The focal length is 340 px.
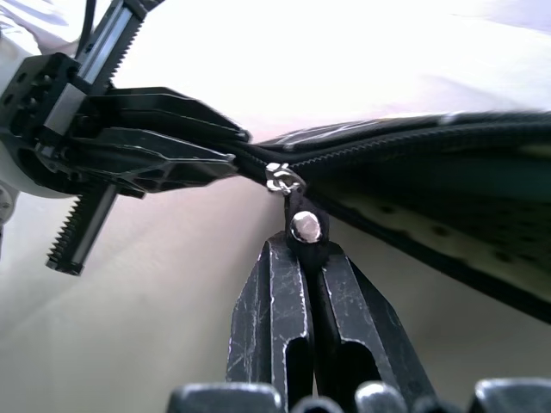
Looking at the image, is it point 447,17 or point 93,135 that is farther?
point 447,17

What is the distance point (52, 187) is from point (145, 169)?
56 millimetres

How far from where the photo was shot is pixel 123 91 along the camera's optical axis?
0.128m

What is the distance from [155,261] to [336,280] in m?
0.171

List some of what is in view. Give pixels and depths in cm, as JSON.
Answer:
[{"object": "black pull strap", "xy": [304, 228], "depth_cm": 7.8}, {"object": "metal slider", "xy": [282, 179], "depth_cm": 8.7}]

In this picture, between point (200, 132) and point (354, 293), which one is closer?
point (354, 293)

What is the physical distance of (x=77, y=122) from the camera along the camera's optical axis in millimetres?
124

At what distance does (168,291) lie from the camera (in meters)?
0.200

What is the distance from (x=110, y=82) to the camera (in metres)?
0.134

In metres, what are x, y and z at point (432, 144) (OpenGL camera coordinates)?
(0.036, 0.014, -0.075)

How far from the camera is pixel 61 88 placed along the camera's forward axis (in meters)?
0.119

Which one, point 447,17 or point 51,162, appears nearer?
point 51,162

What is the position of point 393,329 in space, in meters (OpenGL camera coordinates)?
(0.022, -0.022, -0.061)

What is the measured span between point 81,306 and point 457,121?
9.57 inches

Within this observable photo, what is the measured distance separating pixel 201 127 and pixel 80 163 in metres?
0.048

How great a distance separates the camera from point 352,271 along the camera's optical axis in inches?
2.84

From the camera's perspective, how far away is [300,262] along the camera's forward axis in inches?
2.93

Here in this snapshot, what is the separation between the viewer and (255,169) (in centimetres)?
10.8
